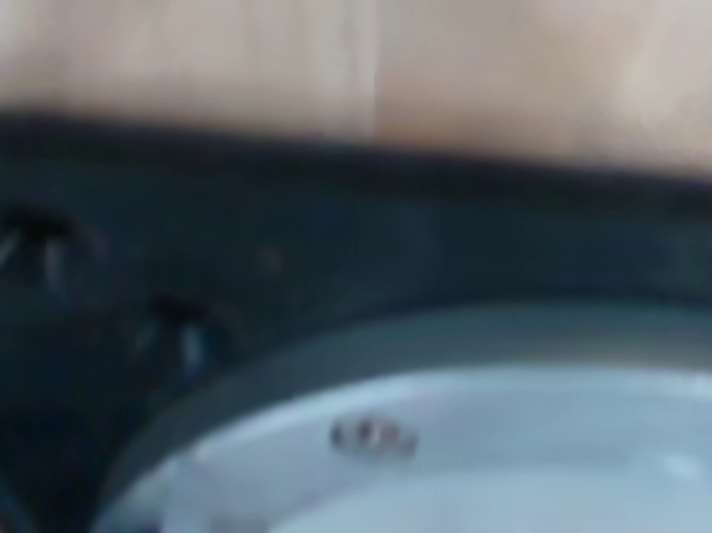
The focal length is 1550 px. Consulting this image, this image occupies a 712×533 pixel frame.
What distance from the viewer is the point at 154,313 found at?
156 mm

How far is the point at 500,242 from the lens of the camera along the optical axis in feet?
0.47

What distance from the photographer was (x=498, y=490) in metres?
0.15

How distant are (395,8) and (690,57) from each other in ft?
0.08

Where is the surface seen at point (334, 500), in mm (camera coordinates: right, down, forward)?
(-2, 24, 163)

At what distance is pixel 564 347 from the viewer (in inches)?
5.74

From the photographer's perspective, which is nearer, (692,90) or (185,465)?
(692,90)

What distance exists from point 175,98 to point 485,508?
50 millimetres

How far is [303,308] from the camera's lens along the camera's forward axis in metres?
0.15

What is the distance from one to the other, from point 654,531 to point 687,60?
4.8cm

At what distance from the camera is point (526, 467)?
0.510ft

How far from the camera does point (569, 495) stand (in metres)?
0.15

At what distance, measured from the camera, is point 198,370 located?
0.16 m

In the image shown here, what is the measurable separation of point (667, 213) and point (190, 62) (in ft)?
0.14

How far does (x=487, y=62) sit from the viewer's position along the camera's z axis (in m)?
0.13

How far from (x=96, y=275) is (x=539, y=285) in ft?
0.14

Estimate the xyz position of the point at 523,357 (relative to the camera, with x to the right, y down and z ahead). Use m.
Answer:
(0.016, 0.009, 0.147)

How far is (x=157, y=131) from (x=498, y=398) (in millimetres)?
41

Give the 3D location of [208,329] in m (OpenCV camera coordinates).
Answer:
(-0.014, 0.006, 0.157)
